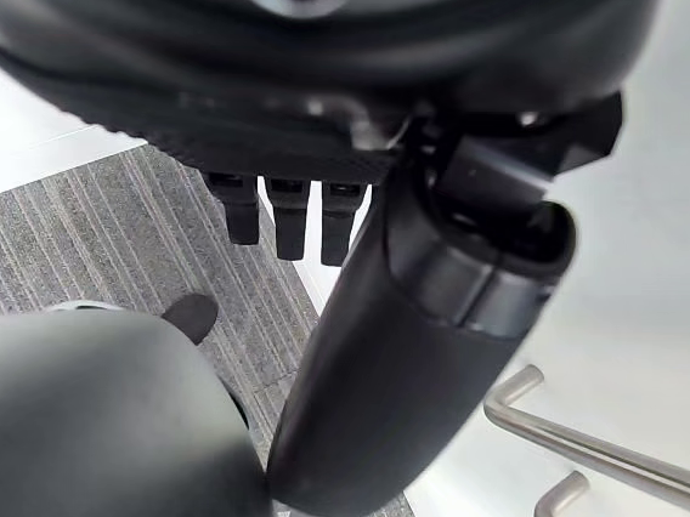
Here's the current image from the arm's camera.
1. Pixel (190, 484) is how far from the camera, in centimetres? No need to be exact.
Roughly 7 cm.
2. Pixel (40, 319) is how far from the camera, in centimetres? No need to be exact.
Roughly 8 cm.
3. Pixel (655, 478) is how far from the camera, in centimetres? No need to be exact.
Roughly 11 cm.
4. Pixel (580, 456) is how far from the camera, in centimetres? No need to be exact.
Roughly 13 cm.
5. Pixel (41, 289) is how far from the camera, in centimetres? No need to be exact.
Roughly 55 cm.
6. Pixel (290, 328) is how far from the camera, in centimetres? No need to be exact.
Roughly 65 cm.
